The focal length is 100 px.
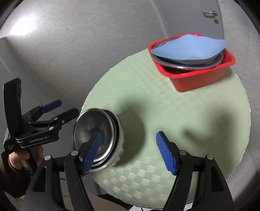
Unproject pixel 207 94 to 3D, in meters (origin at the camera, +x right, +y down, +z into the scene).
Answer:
(0.189, -0.032, 0.187)

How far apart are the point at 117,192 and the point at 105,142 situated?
0.384 feet

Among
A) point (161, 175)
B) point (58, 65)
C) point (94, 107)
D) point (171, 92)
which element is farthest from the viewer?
point (58, 65)

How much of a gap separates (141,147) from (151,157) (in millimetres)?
31

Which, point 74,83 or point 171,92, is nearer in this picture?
point 171,92

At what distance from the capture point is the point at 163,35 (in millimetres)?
1125

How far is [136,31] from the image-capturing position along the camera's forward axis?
3.357 ft

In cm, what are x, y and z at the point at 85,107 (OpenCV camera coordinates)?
(-17.5, -0.1, 37.7)

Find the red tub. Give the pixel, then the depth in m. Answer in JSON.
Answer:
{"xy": [203, 78], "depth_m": 0.169}

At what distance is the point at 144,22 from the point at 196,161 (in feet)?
4.77

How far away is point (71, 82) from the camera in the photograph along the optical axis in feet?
4.00

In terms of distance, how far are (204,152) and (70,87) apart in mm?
1542

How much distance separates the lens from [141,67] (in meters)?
0.37

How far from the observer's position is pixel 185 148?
0.509 ft

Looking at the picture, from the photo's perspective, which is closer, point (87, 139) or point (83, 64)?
point (87, 139)

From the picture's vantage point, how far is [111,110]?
299 mm

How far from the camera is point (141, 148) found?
195 mm

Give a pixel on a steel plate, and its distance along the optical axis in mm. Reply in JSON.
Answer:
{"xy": [187, 66], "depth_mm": 154}

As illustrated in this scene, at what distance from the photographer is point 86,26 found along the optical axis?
78.9 centimetres

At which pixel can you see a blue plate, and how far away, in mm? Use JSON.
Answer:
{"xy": [188, 46], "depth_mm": 227}
